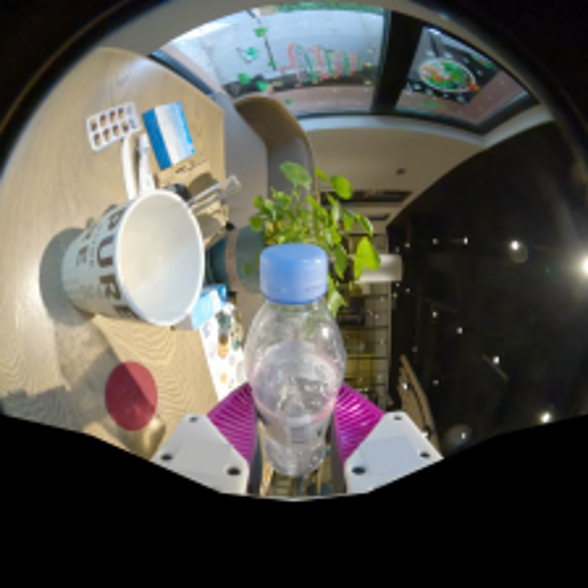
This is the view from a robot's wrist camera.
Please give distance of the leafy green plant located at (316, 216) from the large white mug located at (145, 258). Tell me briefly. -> approx 0.25 m
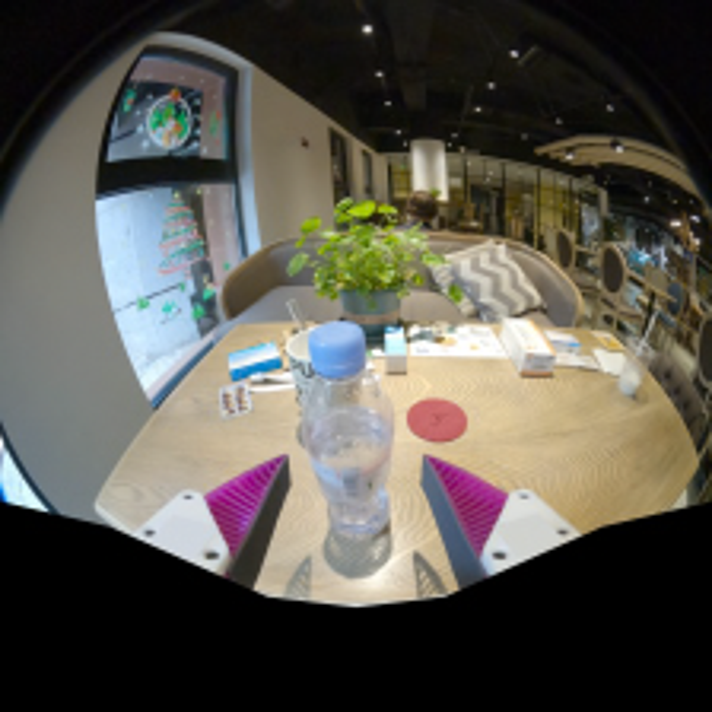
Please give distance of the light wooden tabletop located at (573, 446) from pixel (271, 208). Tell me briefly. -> approx 2.19 m
